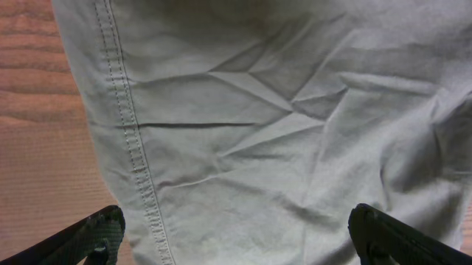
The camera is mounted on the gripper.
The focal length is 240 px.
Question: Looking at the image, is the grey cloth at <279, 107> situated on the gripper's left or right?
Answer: That's right.

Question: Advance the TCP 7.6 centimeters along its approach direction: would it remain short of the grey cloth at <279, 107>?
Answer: Yep.

